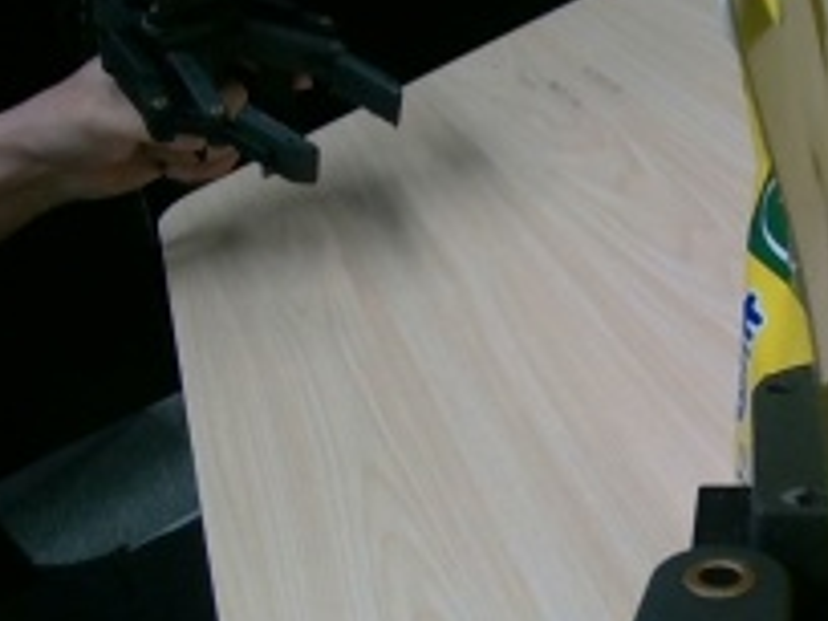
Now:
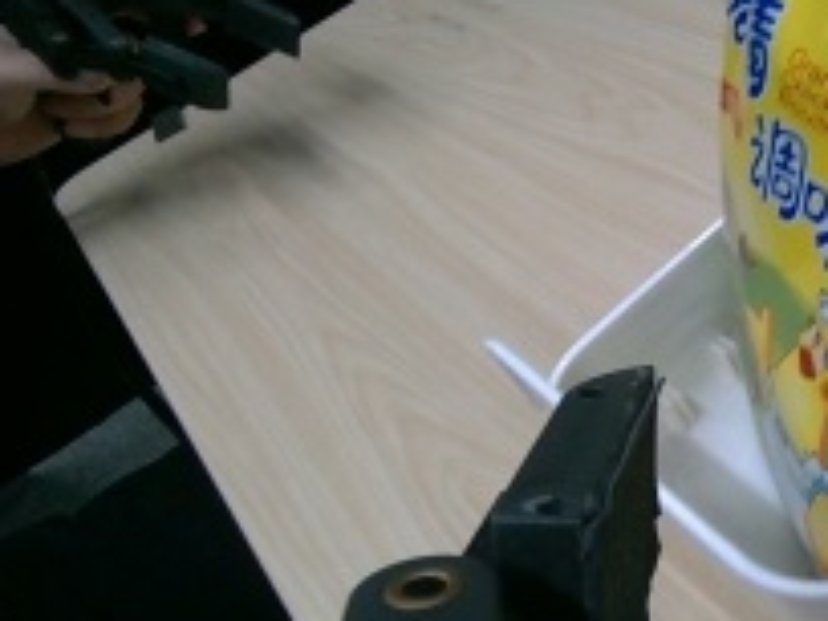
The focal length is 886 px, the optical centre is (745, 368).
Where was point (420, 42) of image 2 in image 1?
[532, 112]
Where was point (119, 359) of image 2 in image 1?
hidden
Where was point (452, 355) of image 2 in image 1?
[485, 539]
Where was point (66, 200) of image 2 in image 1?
[168, 225]
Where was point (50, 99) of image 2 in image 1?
[151, 148]
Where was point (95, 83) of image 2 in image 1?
[191, 144]
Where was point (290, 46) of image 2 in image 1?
[391, 113]
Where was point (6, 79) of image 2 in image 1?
[109, 128]
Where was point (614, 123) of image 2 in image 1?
[710, 271]
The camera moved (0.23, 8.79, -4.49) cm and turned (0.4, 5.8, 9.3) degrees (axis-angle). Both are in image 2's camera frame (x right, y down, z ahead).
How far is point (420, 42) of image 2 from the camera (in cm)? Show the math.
In image 1: (532, 112)
Lens distortion: small
Without the rotation = (532, 112) rotated by (-0.4, -5.8, -9.3) degrees = (395, 157)
Shift in y = 157 - 42 = 115 px
Pixels from centre = 157 - 368 = -211 px
Depth = (focal length * move down - pixels from centre * move ahead) / shift = (886 * 8.79 - (-211) * (-4.49)) / 115 = (7787.94 - 947.39) / 115 = 6840.55 / 115 = 59.5 cm
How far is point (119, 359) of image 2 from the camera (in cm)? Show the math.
In image 1: hidden, so can't triangulate
Depth ≈ 128.5 cm
